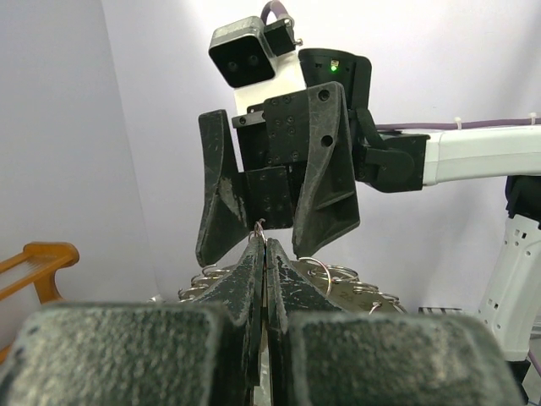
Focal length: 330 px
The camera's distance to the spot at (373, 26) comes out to 637 millimetres.
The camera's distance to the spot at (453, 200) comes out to 702 millimetres.
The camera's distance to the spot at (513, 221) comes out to 411 millimetres.
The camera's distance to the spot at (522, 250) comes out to 405 millimetres.
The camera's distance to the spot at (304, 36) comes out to 670 millimetres.
